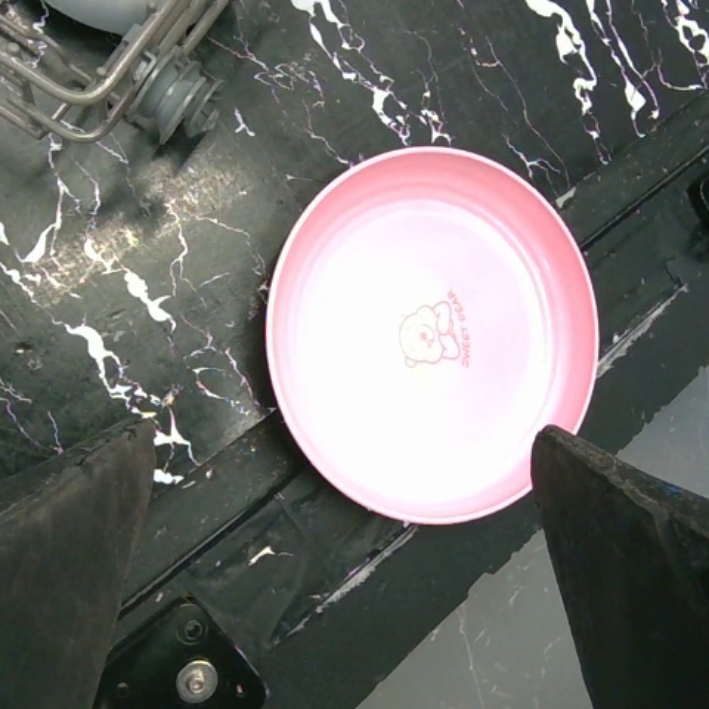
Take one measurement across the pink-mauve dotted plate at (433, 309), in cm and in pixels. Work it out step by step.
Physical size ≈ 19.8 cm
Edge pixels: (432, 148), (432, 522)
Size in the image = 522 − 148 = 374 px
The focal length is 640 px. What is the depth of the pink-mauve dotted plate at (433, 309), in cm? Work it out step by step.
Distance from the camera = focal length × physical size / size in the image = 640 × 19.8 / 374 = 33.9 cm
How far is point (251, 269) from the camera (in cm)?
33.1
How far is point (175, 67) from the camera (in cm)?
27.7
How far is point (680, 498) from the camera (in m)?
0.098
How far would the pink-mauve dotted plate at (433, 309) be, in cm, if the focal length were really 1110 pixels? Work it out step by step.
Distance from the camera = focal length × physical size / size in the image = 1110 × 19.8 / 374 = 58.8 cm
